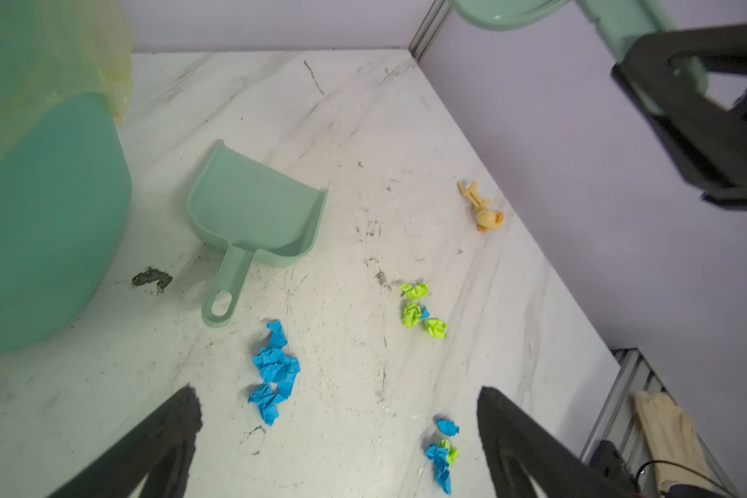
**Listing the mint dustpan and the yellow duck toy by position from left to right, someone accidentally reversed the order. Which ended up first, the mint dustpan or the yellow duck toy?**
the yellow duck toy

**Turn the photo upside down with a half-turn. Is the yellow duck toy then to the right or left of the mint dustpan?**
left

